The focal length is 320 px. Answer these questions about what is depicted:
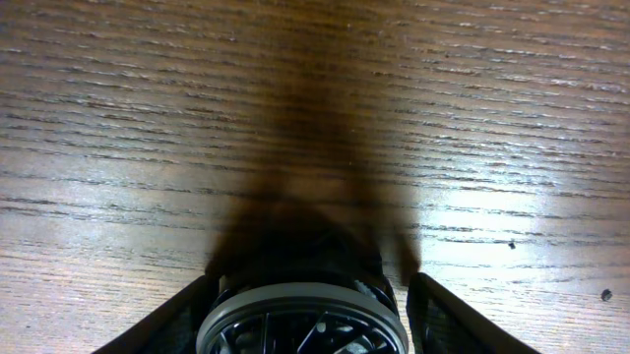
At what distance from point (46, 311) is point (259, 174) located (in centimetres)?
9.5

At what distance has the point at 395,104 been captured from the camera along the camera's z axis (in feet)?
0.24

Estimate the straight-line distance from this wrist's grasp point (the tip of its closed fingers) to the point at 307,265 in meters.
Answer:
0.02

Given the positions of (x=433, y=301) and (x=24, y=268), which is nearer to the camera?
(x=433, y=301)

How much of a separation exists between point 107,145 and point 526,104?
0.10 meters

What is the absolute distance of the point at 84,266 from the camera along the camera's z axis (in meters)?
0.10

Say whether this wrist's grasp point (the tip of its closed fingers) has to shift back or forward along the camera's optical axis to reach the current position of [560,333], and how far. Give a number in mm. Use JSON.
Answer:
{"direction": "forward", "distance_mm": 20}

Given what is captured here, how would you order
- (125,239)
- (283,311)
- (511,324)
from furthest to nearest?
(511,324)
(125,239)
(283,311)

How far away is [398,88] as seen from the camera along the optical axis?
7.1 cm

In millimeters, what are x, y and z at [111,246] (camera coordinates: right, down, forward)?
(-60, 20, 93)

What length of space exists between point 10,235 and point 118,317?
0.04 m

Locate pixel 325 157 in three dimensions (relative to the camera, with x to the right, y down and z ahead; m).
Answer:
(0.002, -0.005, 0.078)

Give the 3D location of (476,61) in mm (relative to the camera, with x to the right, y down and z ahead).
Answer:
(34, -25, 68)

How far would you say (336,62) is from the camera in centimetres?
6.7

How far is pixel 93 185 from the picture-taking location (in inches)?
3.26

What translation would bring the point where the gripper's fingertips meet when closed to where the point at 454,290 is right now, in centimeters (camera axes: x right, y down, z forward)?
(4.5, 0.3, 0.8)

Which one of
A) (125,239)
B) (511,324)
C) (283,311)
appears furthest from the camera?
(511,324)

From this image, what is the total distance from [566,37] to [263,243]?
8.7cm

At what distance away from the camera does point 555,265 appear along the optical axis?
0.10 metres

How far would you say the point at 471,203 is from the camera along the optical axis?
86 millimetres

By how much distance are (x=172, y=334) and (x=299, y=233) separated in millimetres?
39

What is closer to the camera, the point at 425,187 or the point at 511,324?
the point at 425,187

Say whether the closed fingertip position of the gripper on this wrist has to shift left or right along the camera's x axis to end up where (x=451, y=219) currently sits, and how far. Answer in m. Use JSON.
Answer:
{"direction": "right", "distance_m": 0.038}

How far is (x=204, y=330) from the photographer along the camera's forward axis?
7.6 centimetres

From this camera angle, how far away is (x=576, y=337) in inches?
4.57

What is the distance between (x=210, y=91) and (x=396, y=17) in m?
0.04
